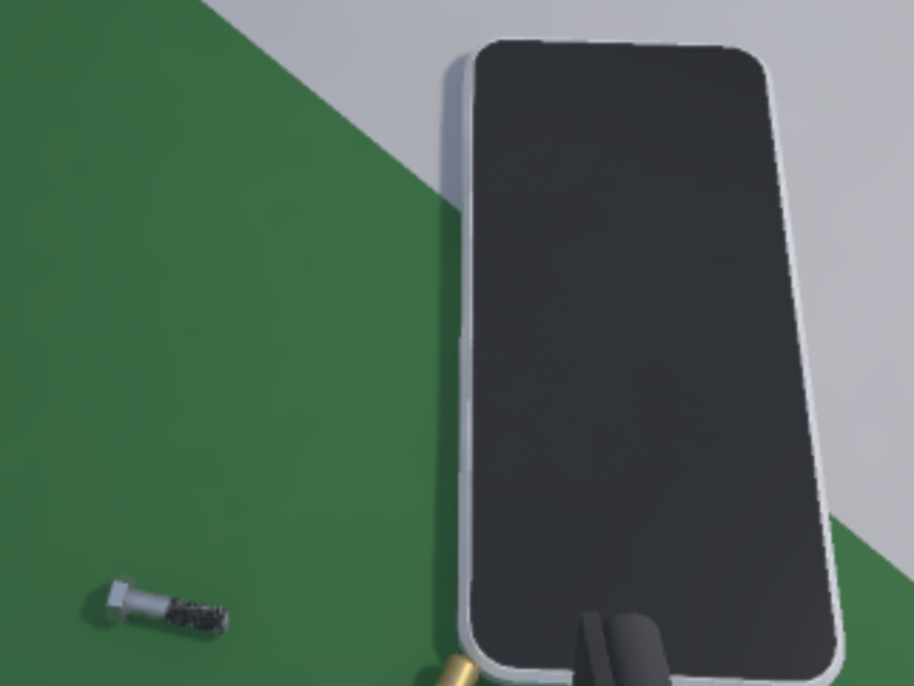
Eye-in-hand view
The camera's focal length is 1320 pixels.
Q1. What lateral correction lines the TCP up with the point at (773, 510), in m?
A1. 0.097 to the right

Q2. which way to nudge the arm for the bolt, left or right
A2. left

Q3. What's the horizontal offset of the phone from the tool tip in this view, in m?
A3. 0.074 to the right

